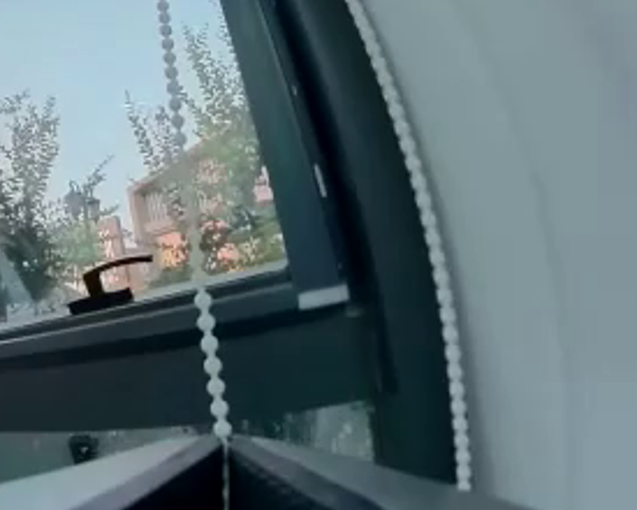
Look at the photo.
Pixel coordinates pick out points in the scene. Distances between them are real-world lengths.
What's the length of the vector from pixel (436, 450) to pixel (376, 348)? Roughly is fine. approximately 8 cm
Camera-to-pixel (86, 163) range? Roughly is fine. approximately 43 cm
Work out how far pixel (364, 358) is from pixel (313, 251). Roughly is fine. approximately 8 cm
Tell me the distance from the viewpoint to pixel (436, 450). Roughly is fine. approximately 18 cm
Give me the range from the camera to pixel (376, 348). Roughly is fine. approximately 24 cm
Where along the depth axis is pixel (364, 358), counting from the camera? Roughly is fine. approximately 24 cm
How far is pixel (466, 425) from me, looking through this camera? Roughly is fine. approximately 18 cm
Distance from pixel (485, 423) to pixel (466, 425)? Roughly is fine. approximately 2 cm
